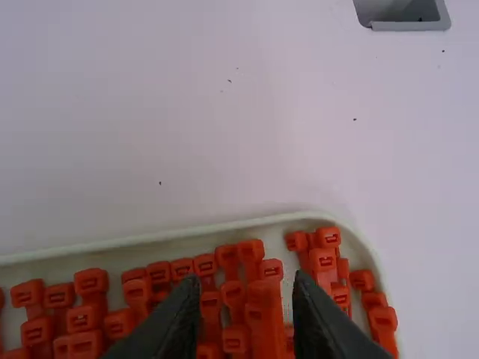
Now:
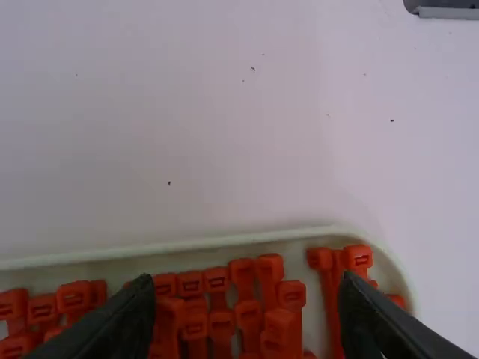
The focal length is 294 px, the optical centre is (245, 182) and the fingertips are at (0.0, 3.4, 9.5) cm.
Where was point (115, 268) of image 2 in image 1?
[119, 256]
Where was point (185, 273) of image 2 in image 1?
[178, 260]
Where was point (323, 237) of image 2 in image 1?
[298, 221]
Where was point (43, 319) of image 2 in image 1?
[59, 304]
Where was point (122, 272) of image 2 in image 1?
[124, 260]
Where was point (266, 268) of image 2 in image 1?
[248, 251]
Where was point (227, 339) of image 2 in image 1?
[215, 315]
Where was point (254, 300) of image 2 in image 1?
[238, 280]
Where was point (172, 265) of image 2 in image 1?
[166, 253]
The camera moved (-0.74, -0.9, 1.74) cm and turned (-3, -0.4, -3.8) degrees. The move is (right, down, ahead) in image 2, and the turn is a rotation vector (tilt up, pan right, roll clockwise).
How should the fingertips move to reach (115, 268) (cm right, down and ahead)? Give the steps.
Match in image 1: (119, 256)
Lens distortion: small
Corrected for the turn = (119, 256) rotated by (3, 0.4, 3.8) degrees = (119, 231)
Disparity in y = 231 - 268 = -37 px
Pixels from centre = 231 - 182 = 49 px
Depth = (focal length * move down - pixels from centre * move ahead) / disparity = (294 * (-0.9) - 49 * 1.74) / (-37) = (-264.6 - 85.26) / (-37) = -349.86 / (-37) = 9.5 cm
Right of the camera = (x - centre x) * depth / focal length = (115 - 245) * 9.5 / 294 = -4.2 cm
Down from the camera = (y - centre y) * depth / focal length = (268 - 182) * 9.5 / 294 = 2.8 cm
From the fingertips = (right, down, depth) - fingertips = (-4.2, 2.8, 9.5) - (0.0, 3.4, 9.5) = (-4.2, -0.6, 0.0) cm
Would the fingertips close on that exact spot? maybe
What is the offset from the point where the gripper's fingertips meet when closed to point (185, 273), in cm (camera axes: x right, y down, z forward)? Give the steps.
Match in image 1: (178, 260)
Lens distortion: small
Corrected for the turn = (178, 260) rotated by (3, 0.4, 3.8) degrees = (176, 239)
Disparity in y = 239 - 273 = -34 px
Pixels from centre = 239 - 182 = 57 px
Depth = (focal length * move down - pixels from centre * move ahead) / disparity = (294 * (-0.9) - 57 * 1.74) / (-34) = (-264.6 - 99.18) / (-34) = -363.78 / (-34) = 10.7 cm
Right of the camera = (x - centre x) * depth / focal length = (185 - 245) * 10.7 / 294 = -2.2 cm
Down from the camera = (y - centre y) * depth / focal length = (273 - 182) * 10.7 / 294 = 3.3 cm
From the fingertips = (right, down, depth) - fingertips = (-2.2, 3.3, 10.7) - (0.0, 3.4, 9.5) = (-2.2, -0.1, 1.2) cm
Would the fingertips close on that exact spot? maybe
